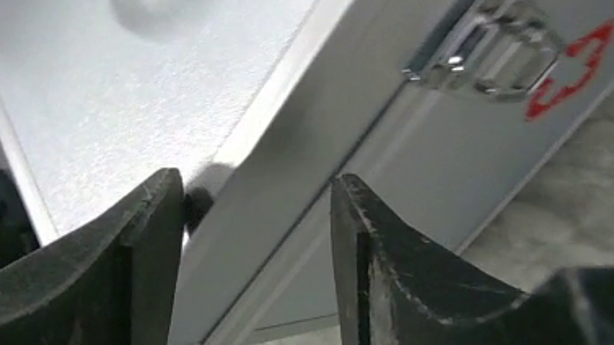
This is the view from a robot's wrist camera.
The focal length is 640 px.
need to line the fingers up with the chrome latch at column 492, row 51, which way, left or right?
Answer:
right
Ignoring left-right and up-down, how far ahead of the fingers along the gripper's axis is the chrome latch at column 492, row 51? Answer in cm.
Answer:
2.1
